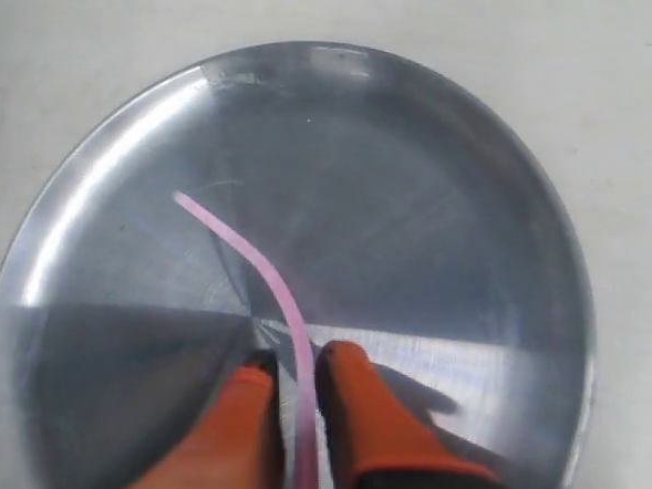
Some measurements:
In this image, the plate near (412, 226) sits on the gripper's right.
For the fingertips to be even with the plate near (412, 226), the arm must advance 0.123 m.
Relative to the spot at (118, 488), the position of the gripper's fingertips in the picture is higher.
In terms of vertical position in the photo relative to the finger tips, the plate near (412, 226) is further up.
